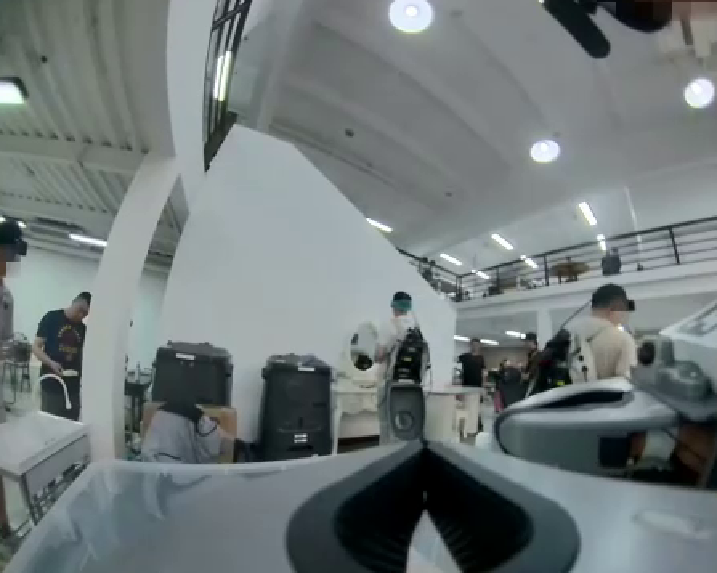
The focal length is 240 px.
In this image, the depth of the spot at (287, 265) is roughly 2.85 m.
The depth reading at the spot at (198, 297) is 2.34 m.
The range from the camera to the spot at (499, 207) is 6.55 m.
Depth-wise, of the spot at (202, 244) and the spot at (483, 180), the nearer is the spot at (202, 244).
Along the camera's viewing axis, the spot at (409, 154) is 6.17 m out.
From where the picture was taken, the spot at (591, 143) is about 3.69 m away.
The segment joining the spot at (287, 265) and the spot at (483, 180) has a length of 6.00 m.
